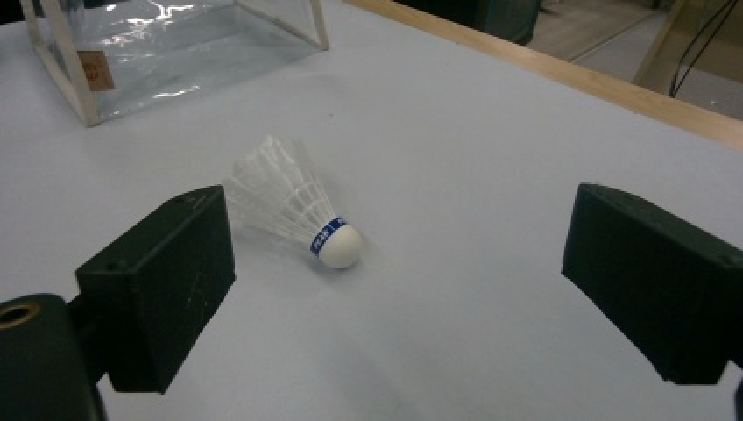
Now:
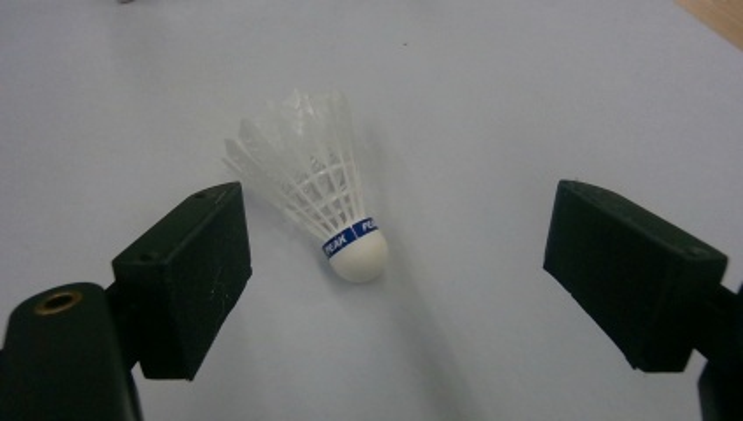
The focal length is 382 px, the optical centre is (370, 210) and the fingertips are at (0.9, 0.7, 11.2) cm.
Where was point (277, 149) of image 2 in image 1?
[264, 177]
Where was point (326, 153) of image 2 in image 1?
[299, 175]
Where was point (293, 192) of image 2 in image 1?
[282, 208]
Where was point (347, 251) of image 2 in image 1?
[330, 242]
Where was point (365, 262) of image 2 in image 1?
[345, 248]
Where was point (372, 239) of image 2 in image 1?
[346, 230]
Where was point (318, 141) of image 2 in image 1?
[290, 167]
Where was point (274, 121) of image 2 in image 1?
[256, 158]
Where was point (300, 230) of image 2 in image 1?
[289, 247]
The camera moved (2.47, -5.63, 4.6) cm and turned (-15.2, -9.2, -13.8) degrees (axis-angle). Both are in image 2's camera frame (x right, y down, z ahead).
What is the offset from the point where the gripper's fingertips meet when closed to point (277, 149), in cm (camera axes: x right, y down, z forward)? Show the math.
Same point in image 1: (264, 177)
Lens distortion: small
Without the rotation = (264, 177) rotated by (15.2, 9.2, 13.8) degrees = (346, 55)
Disparity in y = 55 - 149 = -94 px
Pixels from centre = 55 - 210 = -155 px
Depth = (focal length * move down - pixels from centre * move ahead) / disparity = (382 * (-5.63) - (-155) * 4.6) / (-94) = (-2150.66 - (-713)) / (-94) = -1437.66 / (-94) = 15.3 cm
Right of the camera = (x - centre x) * depth / focal length = (277 - 370) * 15.3 / 382 = -3.7 cm
Down from the camera = (y - centre y) * depth / focal length = (149 - 210) * 15.3 / 382 = -2.4 cm
From the fingertips = (right, down, depth) - fingertips = (-3.7, -2.4, 15.3) - (0.9, 0.7, 11.2) = (-4.6, -3.1, 4.1) cm
Between the fingers? no
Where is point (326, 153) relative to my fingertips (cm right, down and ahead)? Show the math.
Same point in image 1: (299, 175)
Lens distortion: small
Without the rotation = (299, 175) rotated by (15.2, 9.2, 13.8) degrees = (382, 60)
Disparity in y = 60 - 153 = -93 px
Pixels from centre = 60 - 210 = -150 px
Depth = (focal length * move down - pixels from centre * move ahead) / disparity = (382 * (-5.63) - (-150) * 4.6) / (-93) = (-2150.66 - (-690)) / (-93) = -1460.66 / (-93) = 15.7 cm
Right of the camera = (x - centre x) * depth / focal length = (326 - 370) * 15.7 / 382 = -1.8 cm
Down from the camera = (y - centre y) * depth / focal length = (153 - 210) * 15.7 / 382 = -2.3 cm
From the fingertips = (right, down, depth) - fingertips = (-1.8, -2.3, 15.7) - (0.9, 0.7, 11.2) = (-2.7, -3.0, 4.5) cm
Between the fingers? no
